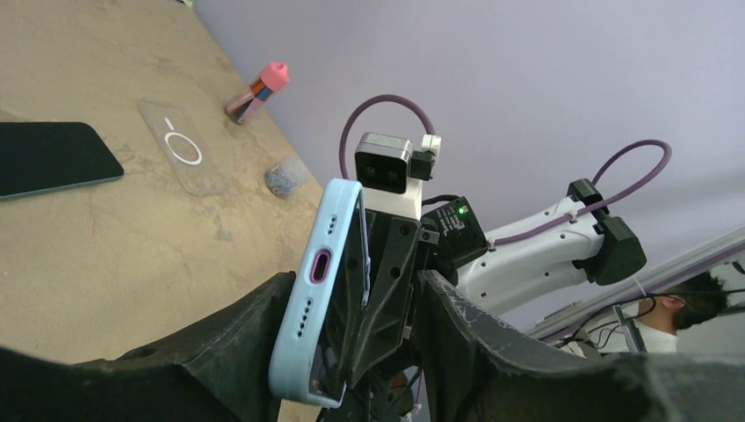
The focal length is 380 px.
Q: How far ahead along the tool axis is the phone at column 58, row 157 from the TCP? Reply in plain English.
A: About 19.5 centimeters along the axis.
Q: Q: lateral offset of the phone at column 58, row 157 from the end effector's fingertips. Reply in plain English.
A: Maybe 29.3 centimeters left.
Q: Fingertips: closer than 3.9 centimeters to the blue case at column 293, row 353?
A: nope
